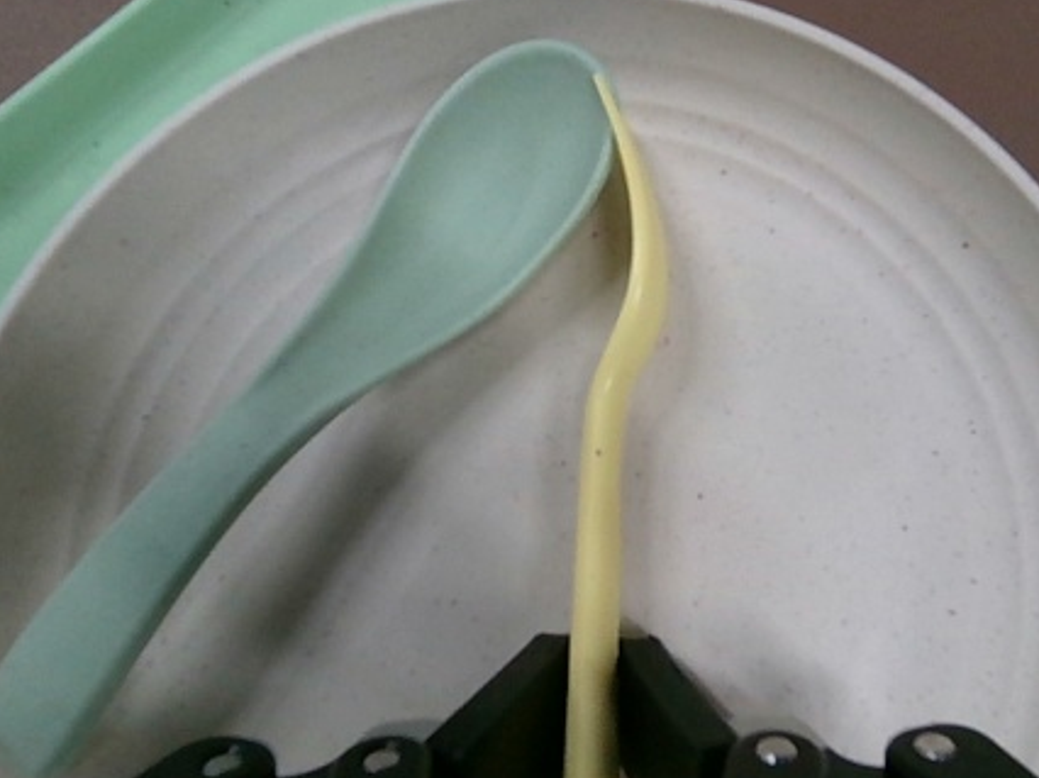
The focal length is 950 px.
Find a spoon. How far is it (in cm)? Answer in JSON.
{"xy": [503, 167], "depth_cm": 17.5}
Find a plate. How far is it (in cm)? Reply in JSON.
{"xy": [910, 503], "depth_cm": 16.5}
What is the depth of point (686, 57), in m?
0.174
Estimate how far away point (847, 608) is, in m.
0.161
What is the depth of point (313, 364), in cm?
15.5
